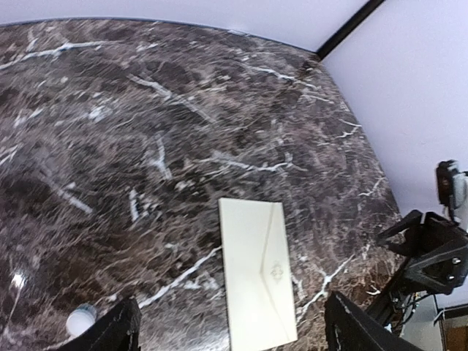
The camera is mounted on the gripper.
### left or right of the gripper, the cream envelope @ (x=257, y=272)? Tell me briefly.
The cream envelope @ (x=257, y=272) lies to the gripper's right.

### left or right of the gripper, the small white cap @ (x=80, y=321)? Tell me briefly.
The small white cap @ (x=80, y=321) lies to the gripper's left.

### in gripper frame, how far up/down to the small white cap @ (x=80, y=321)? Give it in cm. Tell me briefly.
It's 7.7cm down in the gripper's frame.

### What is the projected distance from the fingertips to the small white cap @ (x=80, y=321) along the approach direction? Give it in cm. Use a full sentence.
Moving straight along its axis, the tool tip reaches the level of the small white cap @ (x=80, y=321) after 2.8cm.

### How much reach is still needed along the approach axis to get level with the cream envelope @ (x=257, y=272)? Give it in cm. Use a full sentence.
Along the gripper's pointing direction, the cream envelope @ (x=257, y=272) lies ahead of the fingertips by 18.1cm.

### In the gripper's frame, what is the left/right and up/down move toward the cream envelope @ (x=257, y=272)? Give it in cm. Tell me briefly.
Move the gripper 3.7cm right and 16.4cm down.

